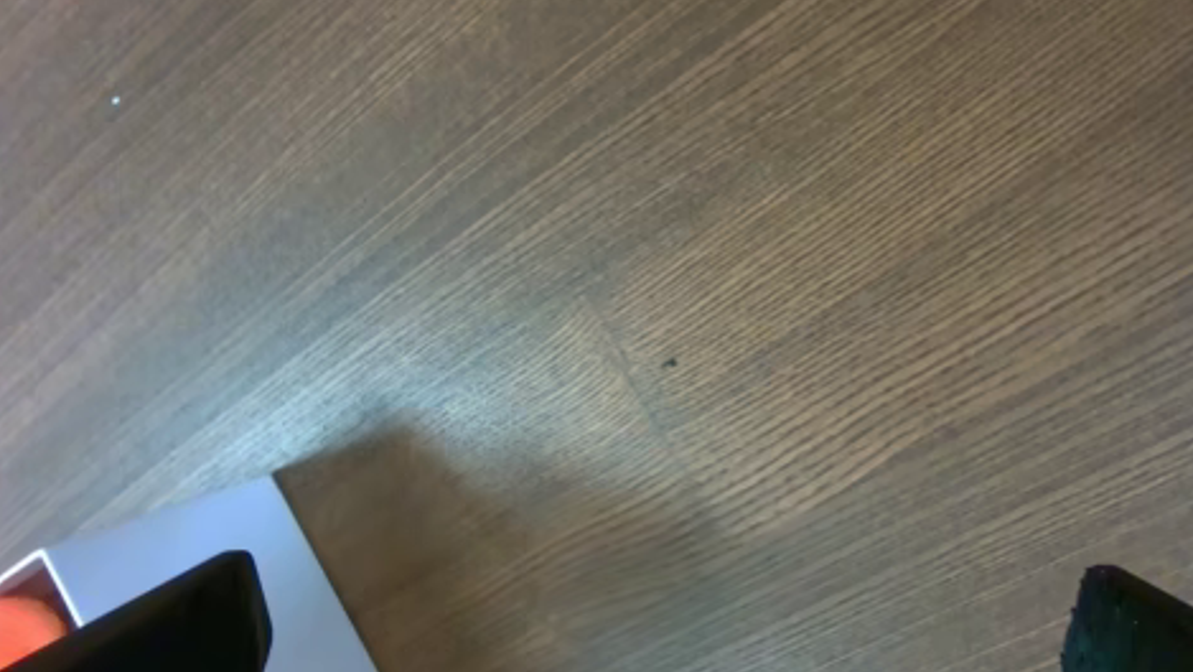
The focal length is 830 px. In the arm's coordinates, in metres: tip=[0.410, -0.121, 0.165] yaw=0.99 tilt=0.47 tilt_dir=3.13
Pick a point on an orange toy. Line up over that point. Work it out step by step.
Orange toy: at (3, 627)
Going straight down, the gripper lands at: (830, 384)
Gap right in the image ≈ -0.262 m
Gap up in the image ≈ -0.085 m
Image right, in the arm's axes = (cos(yaw), sin(yaw)) = (cos(0.99), sin(0.99)) = (0.549, 0.836)
Image up, in the arm's axes = (-sin(yaw), cos(yaw)) = (-0.836, 0.549)
Move = gap right × image right + gap up × image up = -0.262 × (0.549, 0.836) + (-0.085) × (-0.836, 0.549) = (-0.073, -0.266) m
Target = tip + move = (0.410, -0.121) + (-0.073, -0.266) = (0.337, -0.387) m
Length of the move = √((-0.073)² + (-0.266)²) = 0.276 m
Already lined up (within 0.02 m)? 0.276 ≥ 0.02, so no
